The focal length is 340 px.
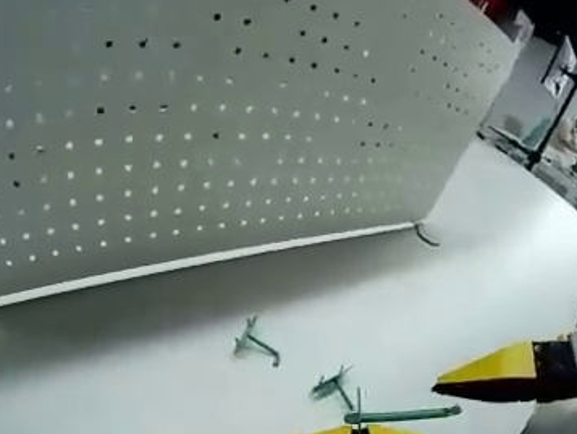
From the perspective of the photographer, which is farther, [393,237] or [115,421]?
[393,237]

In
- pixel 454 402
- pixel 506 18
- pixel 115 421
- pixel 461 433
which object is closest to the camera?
pixel 115 421

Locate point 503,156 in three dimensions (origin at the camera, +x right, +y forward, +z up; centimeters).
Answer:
(115.6, 160.3, 37.6)

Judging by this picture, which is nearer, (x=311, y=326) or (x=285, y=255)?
(x=311, y=326)

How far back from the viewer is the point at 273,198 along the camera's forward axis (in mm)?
381

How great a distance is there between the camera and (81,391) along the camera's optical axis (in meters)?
0.222

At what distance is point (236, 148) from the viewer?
315 mm

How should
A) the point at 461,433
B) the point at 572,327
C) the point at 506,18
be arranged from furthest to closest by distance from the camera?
1. the point at 506,18
2. the point at 572,327
3. the point at 461,433

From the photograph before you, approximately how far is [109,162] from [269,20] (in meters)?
0.169

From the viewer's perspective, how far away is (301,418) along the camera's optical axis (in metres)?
0.256

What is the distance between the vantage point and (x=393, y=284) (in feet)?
1.442

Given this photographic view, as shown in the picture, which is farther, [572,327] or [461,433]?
[572,327]

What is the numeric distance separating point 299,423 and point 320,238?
0.270 metres

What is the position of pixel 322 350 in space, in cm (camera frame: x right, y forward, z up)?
(3.1, 32.3, -13.3)

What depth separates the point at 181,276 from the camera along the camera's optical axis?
0.358 meters

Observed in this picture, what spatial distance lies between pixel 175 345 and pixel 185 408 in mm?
63

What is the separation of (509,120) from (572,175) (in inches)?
78.11

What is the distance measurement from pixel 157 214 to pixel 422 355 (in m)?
0.322

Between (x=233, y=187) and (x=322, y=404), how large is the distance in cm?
22.3

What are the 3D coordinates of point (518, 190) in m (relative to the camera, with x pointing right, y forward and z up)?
(0.883, 1.122, 0.134)

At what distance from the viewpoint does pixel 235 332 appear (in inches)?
12.48

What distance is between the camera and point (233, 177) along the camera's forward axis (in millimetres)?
335

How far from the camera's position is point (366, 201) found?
18.54 inches
